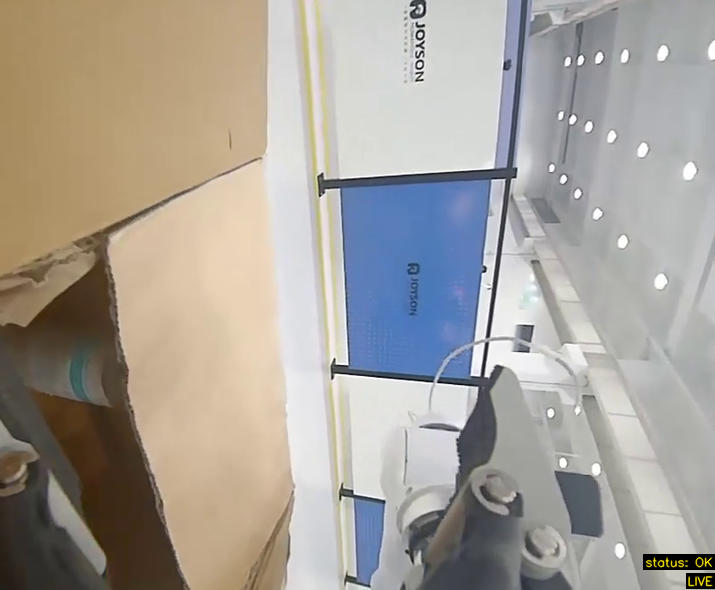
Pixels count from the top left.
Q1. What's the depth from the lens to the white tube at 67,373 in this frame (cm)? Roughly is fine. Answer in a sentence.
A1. The camera is separated from the white tube at 67,373 by 18 cm.

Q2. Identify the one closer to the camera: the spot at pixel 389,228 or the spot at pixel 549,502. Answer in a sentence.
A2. From the camera's viewpoint, the closer of the spot at pixel 389,228 and the spot at pixel 549,502 is the spot at pixel 549,502.

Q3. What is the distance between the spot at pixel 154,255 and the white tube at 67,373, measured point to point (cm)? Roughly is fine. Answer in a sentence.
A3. Measured point to point, the spot at pixel 154,255 and the white tube at 67,373 are 11 cm apart.

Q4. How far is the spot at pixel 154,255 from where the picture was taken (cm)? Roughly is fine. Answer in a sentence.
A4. In this image, the depth of the spot at pixel 154,255 is roughly 13 cm.

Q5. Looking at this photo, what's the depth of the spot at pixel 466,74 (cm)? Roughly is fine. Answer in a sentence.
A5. The spot at pixel 466,74 is at a depth of 211 cm.

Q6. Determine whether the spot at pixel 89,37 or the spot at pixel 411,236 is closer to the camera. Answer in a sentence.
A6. Out of the spot at pixel 89,37 and the spot at pixel 411,236, closest to the camera is the spot at pixel 89,37.

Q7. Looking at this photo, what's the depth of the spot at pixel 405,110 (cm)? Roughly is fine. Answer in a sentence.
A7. The depth of the spot at pixel 405,110 is 220 cm.

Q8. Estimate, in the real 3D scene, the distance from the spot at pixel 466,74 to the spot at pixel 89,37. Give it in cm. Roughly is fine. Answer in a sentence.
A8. The actual distance between the spot at pixel 466,74 and the spot at pixel 89,37 is close to 226 cm.

